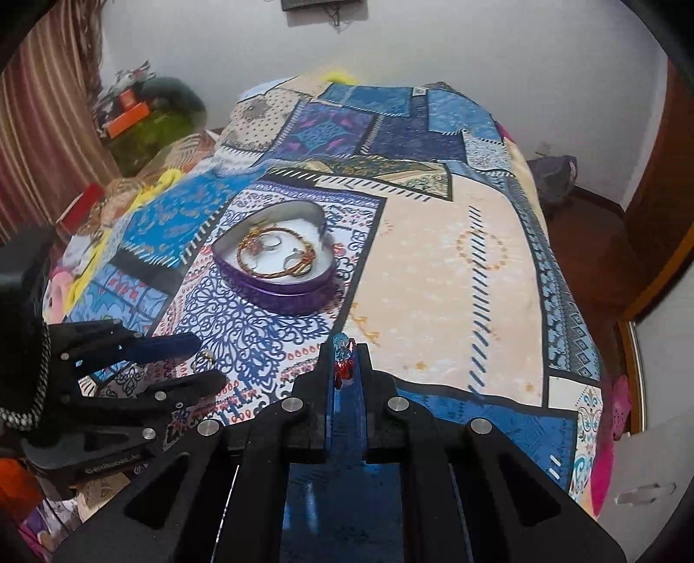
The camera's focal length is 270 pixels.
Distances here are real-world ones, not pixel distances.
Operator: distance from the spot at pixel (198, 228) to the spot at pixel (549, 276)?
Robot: 37.4 cm
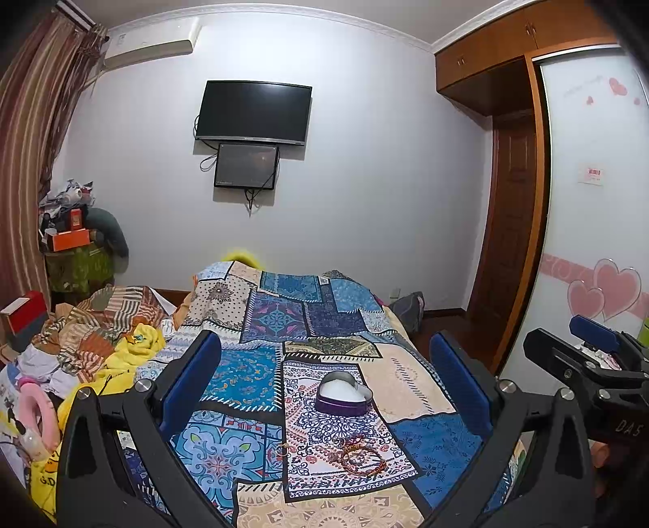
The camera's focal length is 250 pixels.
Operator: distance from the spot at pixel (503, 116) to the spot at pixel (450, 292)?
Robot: 178.4 cm
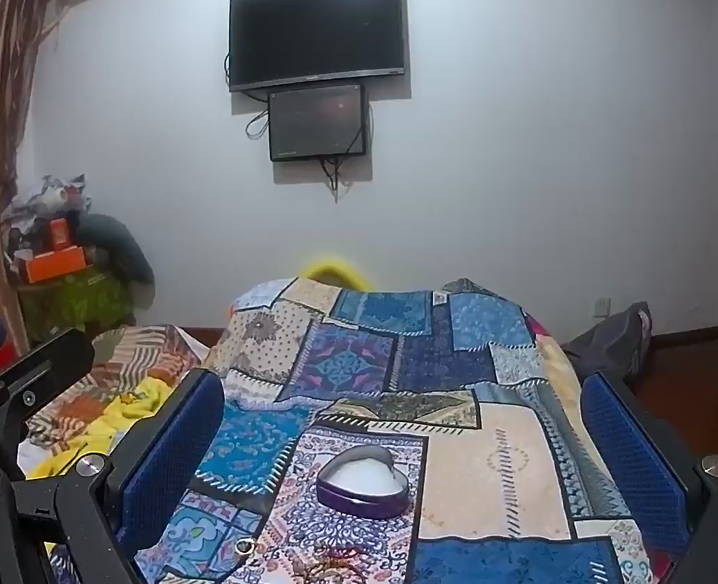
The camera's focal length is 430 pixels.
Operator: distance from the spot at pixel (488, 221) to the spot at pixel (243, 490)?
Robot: 148.0 cm
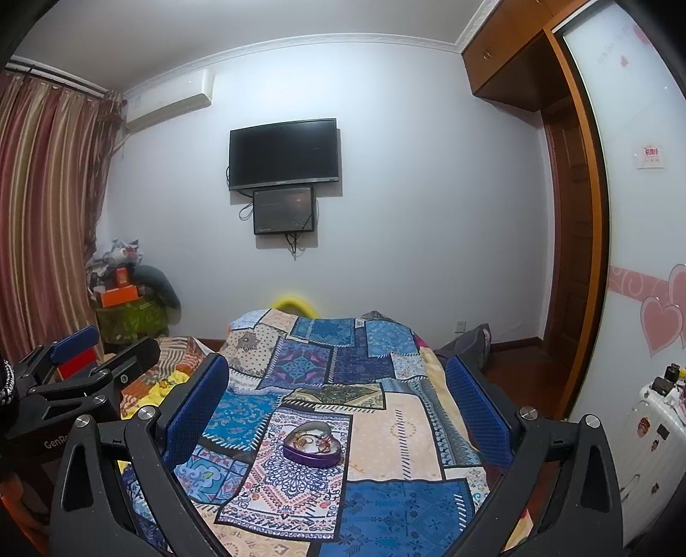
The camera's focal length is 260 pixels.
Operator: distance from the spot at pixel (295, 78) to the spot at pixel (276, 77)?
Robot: 14.5 cm
